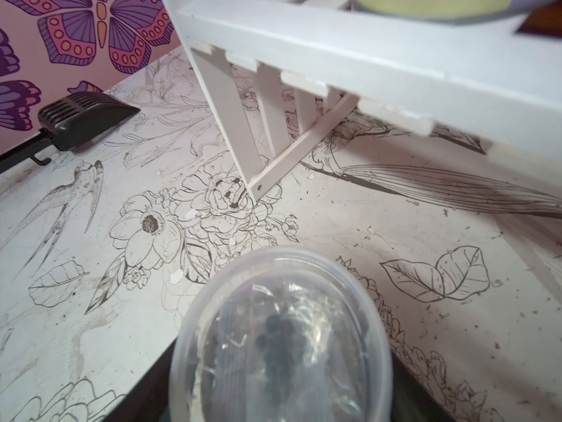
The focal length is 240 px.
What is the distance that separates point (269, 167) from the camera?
0.700ft

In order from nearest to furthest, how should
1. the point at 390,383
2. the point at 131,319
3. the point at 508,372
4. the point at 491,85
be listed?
the point at 491,85
the point at 390,383
the point at 508,372
the point at 131,319

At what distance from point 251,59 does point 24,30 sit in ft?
1.73

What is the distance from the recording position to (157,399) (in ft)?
0.22

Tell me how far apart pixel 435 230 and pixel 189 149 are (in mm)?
261

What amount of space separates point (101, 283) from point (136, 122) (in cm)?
22.8

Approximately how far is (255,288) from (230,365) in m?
0.02

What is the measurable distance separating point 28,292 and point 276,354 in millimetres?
271

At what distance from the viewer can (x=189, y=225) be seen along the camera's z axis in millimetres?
223

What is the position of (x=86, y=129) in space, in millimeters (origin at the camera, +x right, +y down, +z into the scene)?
(-257, -100, 311)

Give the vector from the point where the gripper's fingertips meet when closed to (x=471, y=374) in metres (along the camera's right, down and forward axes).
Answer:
(0.105, 0.035, 0.036)

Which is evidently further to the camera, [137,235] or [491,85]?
[137,235]

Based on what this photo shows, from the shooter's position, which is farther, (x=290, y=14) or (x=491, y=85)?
(x=290, y=14)

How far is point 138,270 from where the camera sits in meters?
0.21

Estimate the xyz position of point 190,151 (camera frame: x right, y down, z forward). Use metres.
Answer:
(-0.108, -0.067, 0.281)

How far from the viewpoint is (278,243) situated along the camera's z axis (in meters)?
0.20

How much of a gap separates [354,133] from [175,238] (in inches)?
7.93

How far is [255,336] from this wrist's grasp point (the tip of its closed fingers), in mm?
18

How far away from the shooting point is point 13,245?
254 millimetres

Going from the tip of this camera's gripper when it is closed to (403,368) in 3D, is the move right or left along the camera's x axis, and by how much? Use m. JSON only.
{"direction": "right", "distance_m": 0.036}

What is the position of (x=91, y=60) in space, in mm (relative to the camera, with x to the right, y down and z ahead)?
(-355, -262, 436)

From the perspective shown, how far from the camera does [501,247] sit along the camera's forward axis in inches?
6.41

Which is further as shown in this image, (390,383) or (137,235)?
(137,235)

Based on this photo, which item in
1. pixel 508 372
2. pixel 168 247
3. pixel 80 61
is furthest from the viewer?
pixel 80 61

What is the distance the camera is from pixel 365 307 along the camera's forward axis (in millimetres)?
81

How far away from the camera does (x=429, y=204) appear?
7.44 inches

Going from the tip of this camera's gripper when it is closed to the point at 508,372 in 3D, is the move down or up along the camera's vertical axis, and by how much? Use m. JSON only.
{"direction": "down", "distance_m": 0.032}
